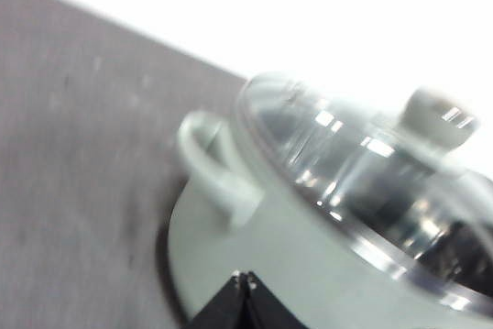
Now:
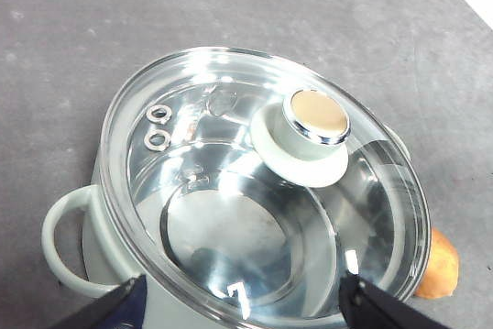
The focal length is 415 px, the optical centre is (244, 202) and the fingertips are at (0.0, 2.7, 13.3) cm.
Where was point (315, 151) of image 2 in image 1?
[445, 133]
